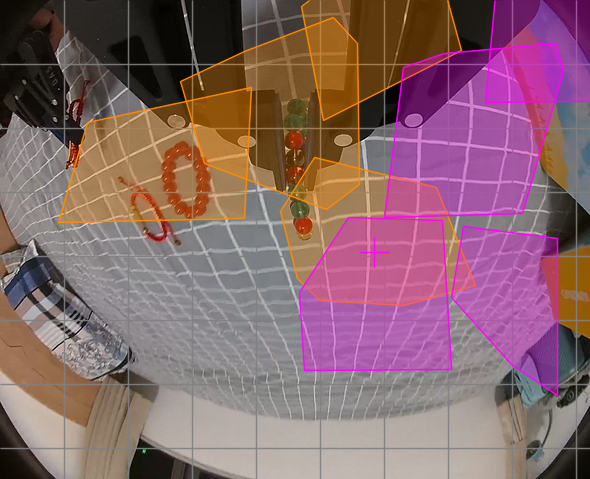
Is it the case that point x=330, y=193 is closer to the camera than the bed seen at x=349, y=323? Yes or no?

Yes

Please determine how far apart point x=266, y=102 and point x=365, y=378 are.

0.667m

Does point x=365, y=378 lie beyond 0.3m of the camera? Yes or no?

Yes

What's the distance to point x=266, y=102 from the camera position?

0.062m

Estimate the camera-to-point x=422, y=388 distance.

0.537m

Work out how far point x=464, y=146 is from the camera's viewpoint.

0.145m

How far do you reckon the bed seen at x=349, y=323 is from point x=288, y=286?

0.137m

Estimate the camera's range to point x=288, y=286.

0.290m

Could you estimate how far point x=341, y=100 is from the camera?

0.061m

